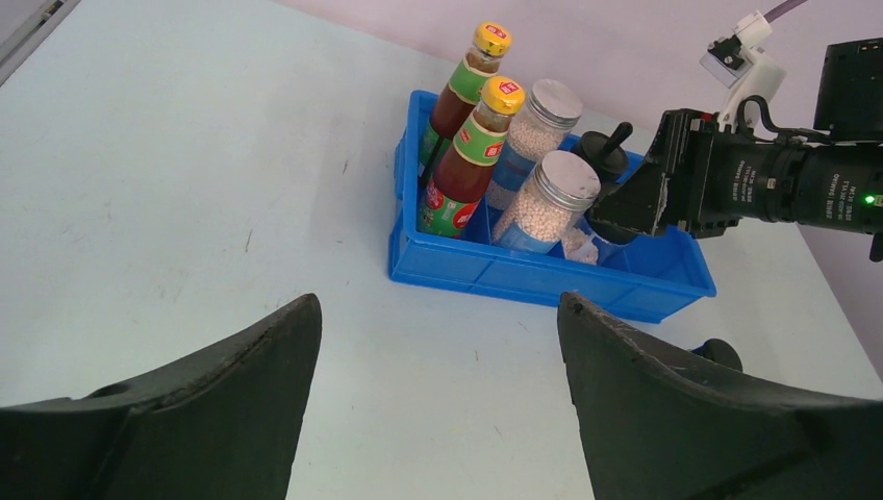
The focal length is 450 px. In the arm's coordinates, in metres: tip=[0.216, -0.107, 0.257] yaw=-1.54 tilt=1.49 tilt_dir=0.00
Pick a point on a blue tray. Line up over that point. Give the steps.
Blue tray: pixel (458, 260)
Where the gripper would land: (329, 448)
Error right in the image ≈ 0.087 m
Error up in the image ≈ 0.157 m
Image right, in the arm's axes = (cos(yaw), sin(yaw)) = (cos(-1.54), sin(-1.54)) = (0.031, -1.000)
Image up, in the arm's axes = (-sin(yaw), cos(yaw)) = (1.000, 0.031)
Move = error right × image right + error up × image up = 0.087 × (0.031, -1.000) + 0.157 × (1.000, 0.031) = (0.160, -0.082) m
Target = tip + move = (0.216, -0.107) + (0.160, -0.082) = (0.376, -0.189) m
Distance to move = √(0.160² + (-0.082)²) = 0.180 m
Already lined up (within 0.02 m)? 0.180 ≥ 0.02, so no
